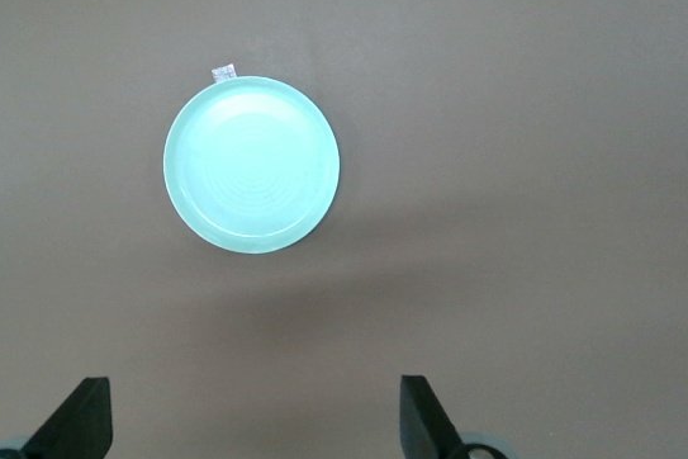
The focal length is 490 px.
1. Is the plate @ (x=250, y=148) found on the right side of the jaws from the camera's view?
No.
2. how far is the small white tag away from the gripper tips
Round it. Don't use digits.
Forty-one centimetres.
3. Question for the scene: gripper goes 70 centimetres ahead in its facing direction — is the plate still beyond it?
No.
